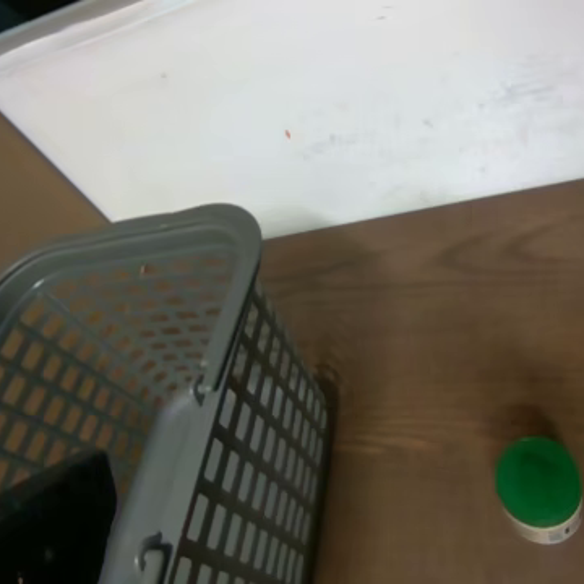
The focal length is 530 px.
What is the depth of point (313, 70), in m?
0.600
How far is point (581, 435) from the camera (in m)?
0.498
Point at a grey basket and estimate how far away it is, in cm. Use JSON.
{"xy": [119, 351], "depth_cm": 57.8}
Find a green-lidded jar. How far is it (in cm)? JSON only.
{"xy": [537, 472], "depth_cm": 41.5}
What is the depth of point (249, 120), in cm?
66.2
